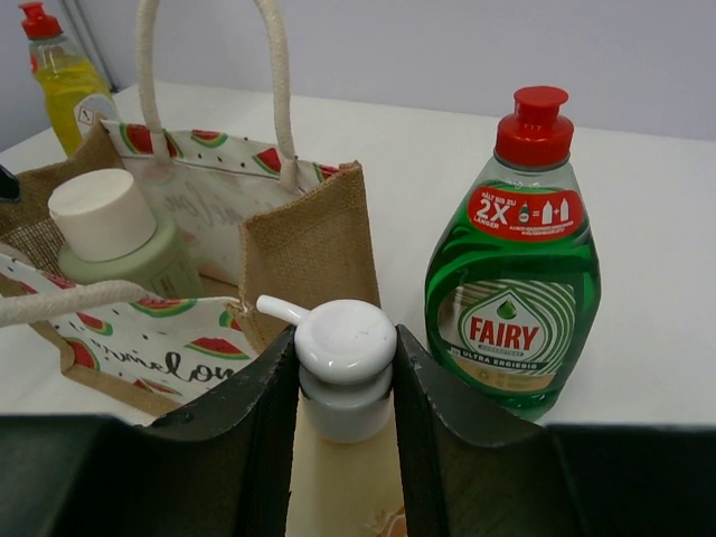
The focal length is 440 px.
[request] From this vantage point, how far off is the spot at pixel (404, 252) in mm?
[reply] 419 mm
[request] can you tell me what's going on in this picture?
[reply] a black gripper is at a pump-top bottle on a white table, with a watermelon-print bag holding another bottle, a green fairy bottle and a yellow bottle nearby.
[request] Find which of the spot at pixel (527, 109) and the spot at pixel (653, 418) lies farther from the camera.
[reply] the spot at pixel (653, 418)
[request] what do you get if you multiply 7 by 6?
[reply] it's 42
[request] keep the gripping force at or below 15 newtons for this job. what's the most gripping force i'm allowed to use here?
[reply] you can use up to 15 newtons.
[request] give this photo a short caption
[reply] a gripper among bottles and a watermelon-print bag on a white table.
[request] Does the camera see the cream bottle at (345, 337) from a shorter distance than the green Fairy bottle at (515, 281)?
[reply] yes
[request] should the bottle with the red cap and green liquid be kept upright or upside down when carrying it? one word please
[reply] upright
